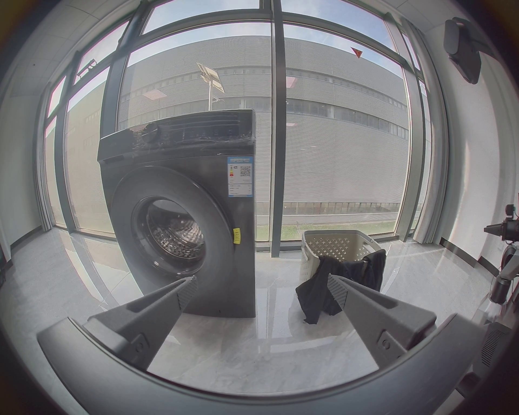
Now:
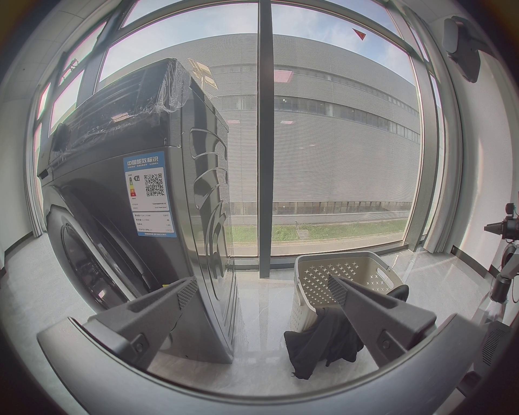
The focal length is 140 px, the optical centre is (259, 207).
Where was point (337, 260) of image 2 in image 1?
[332, 235]
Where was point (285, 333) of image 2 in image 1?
[297, 288]
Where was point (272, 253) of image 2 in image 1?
[282, 238]
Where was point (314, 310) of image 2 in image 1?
[317, 256]
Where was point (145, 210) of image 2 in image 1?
[237, 183]
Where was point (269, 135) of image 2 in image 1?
[282, 143]
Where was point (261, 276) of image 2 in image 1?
[272, 256]
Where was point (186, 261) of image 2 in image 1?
[254, 211]
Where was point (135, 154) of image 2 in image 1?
[236, 156]
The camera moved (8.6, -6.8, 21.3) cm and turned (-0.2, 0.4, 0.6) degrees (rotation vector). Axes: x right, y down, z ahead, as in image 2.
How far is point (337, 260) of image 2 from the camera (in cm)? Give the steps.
In image 1: (332, 235)
Lens distortion: too large to triangulate
Depth: about 51.0 cm
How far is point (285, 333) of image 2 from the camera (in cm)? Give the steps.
In image 1: (297, 288)
Lens distortion: too large to triangulate
Depth: about 38.6 cm
